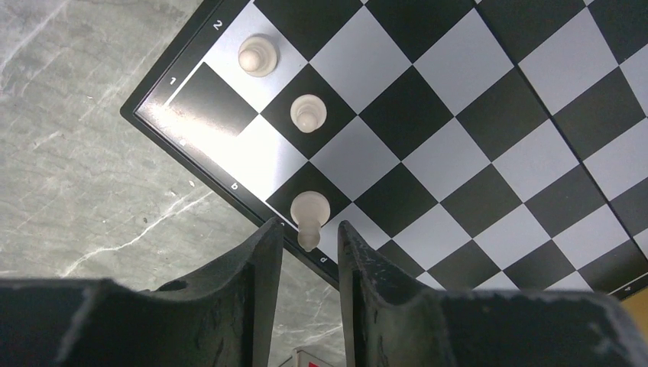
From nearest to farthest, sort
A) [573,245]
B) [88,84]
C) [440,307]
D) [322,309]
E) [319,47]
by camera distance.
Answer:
[440,307] < [319,47] < [88,84] < [573,245] < [322,309]

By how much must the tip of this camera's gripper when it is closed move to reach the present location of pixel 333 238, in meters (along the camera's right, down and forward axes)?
(0.012, 0.011, 0.029)

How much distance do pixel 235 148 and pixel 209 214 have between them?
0.178 ft

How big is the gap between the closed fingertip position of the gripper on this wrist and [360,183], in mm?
34

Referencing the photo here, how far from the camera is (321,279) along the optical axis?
0.695 ft

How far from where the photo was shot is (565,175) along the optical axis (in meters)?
0.164

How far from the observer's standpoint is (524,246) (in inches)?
7.18

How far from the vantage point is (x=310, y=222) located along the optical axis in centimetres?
15.6

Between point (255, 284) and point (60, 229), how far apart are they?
0.173 meters

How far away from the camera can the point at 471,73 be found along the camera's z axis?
14.3 centimetres

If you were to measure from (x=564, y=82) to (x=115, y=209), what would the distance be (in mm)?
238

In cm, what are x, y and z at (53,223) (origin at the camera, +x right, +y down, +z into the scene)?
(-15.9, 2.2, 19.3)

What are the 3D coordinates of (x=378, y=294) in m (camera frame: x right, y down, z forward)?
(0.011, 0.022, 0.066)

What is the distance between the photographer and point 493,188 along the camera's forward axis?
0.166 meters

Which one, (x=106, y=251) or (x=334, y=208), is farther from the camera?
(x=106, y=251)

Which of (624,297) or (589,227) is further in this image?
(624,297)

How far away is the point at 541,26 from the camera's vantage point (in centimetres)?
13.5

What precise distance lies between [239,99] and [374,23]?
0.066 m

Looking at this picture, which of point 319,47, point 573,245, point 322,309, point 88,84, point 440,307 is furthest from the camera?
point 322,309

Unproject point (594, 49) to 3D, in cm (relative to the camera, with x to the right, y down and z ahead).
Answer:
(11.6, -5.8, 13.9)

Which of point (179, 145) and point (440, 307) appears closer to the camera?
point (440, 307)

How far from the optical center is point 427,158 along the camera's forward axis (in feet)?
0.522

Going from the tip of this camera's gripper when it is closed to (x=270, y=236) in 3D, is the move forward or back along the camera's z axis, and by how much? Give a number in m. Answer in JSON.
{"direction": "back", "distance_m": 0.033}

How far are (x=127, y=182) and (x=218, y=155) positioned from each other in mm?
64

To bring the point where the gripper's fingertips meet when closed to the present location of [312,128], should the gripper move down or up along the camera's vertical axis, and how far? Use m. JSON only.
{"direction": "up", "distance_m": 0.043}

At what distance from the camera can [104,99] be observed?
0.162 meters

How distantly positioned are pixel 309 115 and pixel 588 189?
148 millimetres
